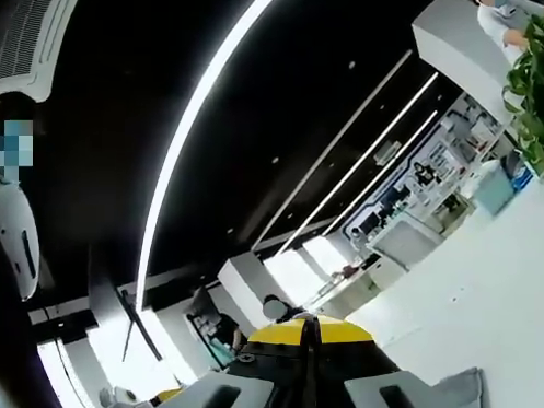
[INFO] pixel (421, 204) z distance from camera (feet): 9.2
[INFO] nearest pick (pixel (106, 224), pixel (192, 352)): pixel (106, 224)
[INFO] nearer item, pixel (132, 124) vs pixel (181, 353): pixel (132, 124)
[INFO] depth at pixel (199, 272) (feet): 15.1
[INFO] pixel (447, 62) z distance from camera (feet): 7.4
